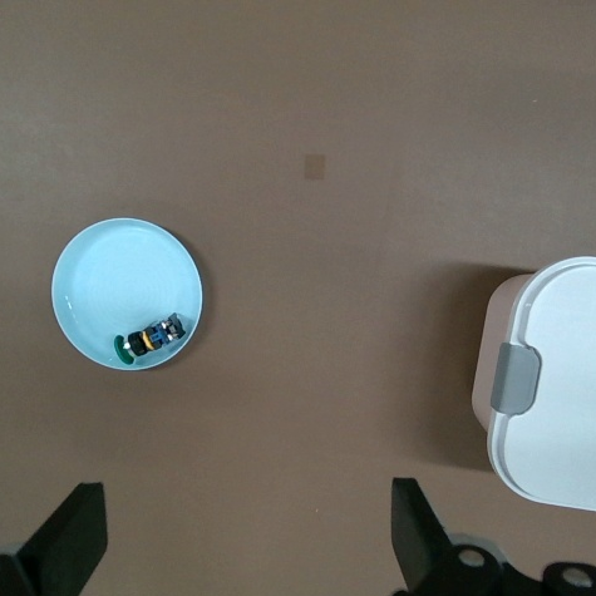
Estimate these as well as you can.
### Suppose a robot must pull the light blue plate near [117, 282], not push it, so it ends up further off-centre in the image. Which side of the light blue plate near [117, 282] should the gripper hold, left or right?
left

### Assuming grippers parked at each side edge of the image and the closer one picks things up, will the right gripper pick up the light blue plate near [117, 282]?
no

